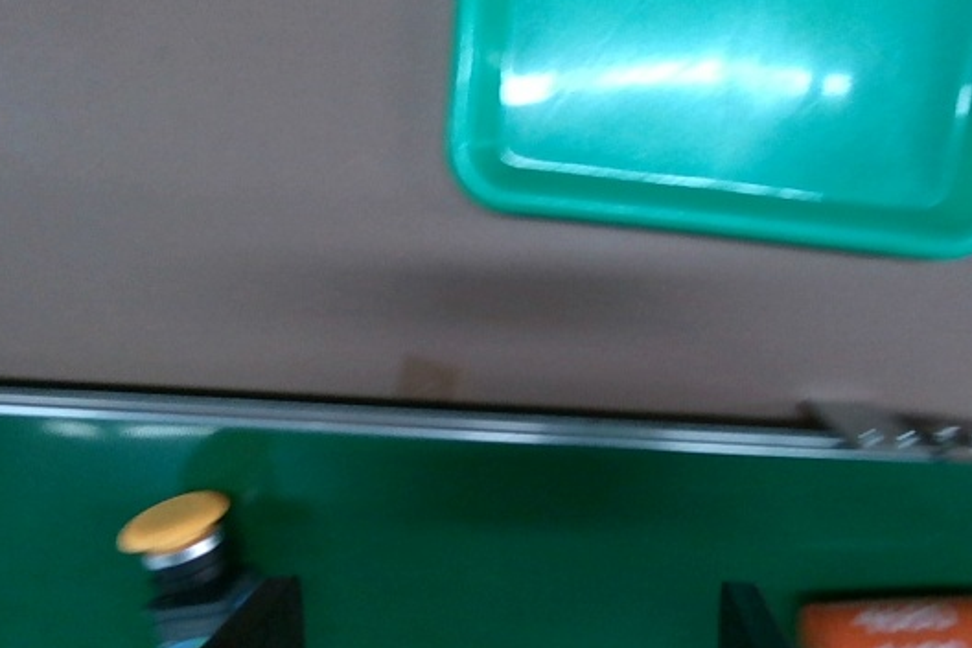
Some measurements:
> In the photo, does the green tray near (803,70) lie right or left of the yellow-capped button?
right
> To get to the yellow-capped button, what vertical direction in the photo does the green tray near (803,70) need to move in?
down
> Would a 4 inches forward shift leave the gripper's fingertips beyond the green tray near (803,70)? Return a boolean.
False
